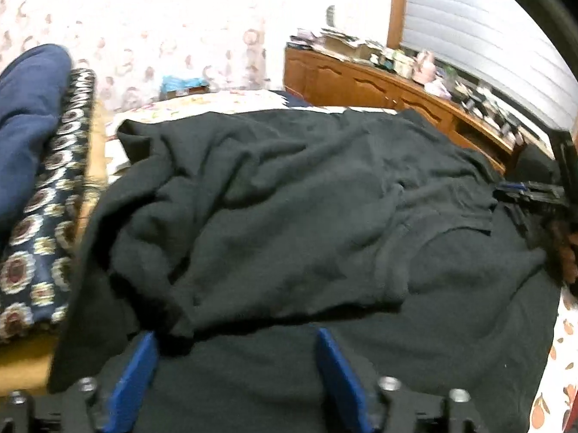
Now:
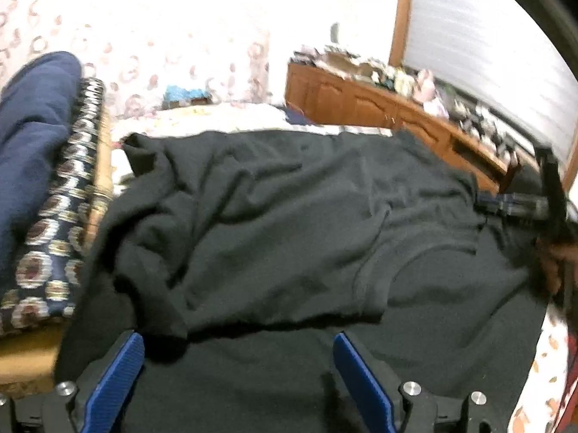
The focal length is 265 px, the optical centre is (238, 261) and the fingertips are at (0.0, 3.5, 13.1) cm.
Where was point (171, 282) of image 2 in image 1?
[173, 275]
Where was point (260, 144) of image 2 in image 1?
[262, 125]
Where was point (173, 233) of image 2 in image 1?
[173, 222]
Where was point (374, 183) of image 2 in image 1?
[384, 163]
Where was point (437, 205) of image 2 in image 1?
[450, 184]
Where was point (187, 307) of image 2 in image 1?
[191, 303]
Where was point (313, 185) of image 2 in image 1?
[321, 166]
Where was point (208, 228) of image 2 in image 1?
[211, 215]
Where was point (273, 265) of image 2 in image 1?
[283, 252]
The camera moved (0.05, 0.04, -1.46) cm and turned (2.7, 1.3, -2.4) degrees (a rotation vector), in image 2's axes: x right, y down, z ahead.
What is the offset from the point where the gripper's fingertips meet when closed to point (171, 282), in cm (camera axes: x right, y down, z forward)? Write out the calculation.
Same point in image 1: (173, 275)
Lens distortion: small
Without the rotation = (173, 275) rotated by (-2.7, -1.3, 2.4) degrees = (166, 285)
Shift in x = 166 − 171 = -5 px, too small to triangulate
Depth by eye ≈ 13.9 cm
Right of the camera = (x − centre x) × depth ÷ focal length = (171 − 238) × 13.9 ÷ 265 = -3.5 cm
Down from the camera = (y − centre y) × depth ÷ focal length = (282 − 261) × 13.9 ÷ 265 = 1.1 cm
Offset = (right, down, depth) − fingertips = (-3.5, 1.1, 13.9) − (0.0, 3.5, 13.1) = (-3.5, -2.4, 0.8) cm
If I closed now, would that point be between the fingertips? no
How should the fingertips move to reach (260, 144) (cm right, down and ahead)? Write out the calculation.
Same point in image 1: (262, 125)
Lens distortion: too large to triangulate
Depth by eye ≈ 25.8 cm
Right of the camera ≈ 2.3 cm
Down from the camera ≈ -12.3 cm
Offset = (right, down, depth) − fingertips = (2.3, -12.3, 25.8) − (0.0, 3.5, 13.1) = (2.3, -15.8, 12.7) cm
If I closed now, would that point be between the fingertips? no
